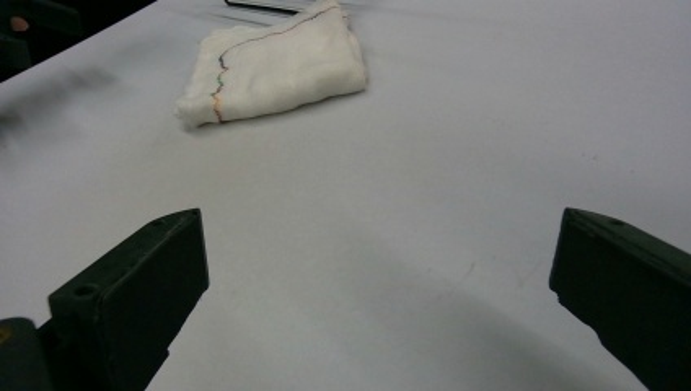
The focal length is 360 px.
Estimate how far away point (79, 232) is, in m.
0.23
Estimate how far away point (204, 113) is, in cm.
25.7
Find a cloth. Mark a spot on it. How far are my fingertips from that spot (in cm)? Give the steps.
Where the fingertips would meet: pixel (372, 216), depth ≈ 11.2 cm
Cloth: pixel (274, 67), depth ≈ 26.1 cm
Ahead = object depth − fingertip depth = 26.1 − 11.2 = 14.9 cm
Right of the fingertips ≈ -6.1 cm
Down from the fingertips ≈ -10.1 cm
Straight-line distance = √(ahead² + right² + down²) = √(14.9² + (-6.1)² + (-10.1)²) = 19.0 cm
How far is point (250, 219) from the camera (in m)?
0.19
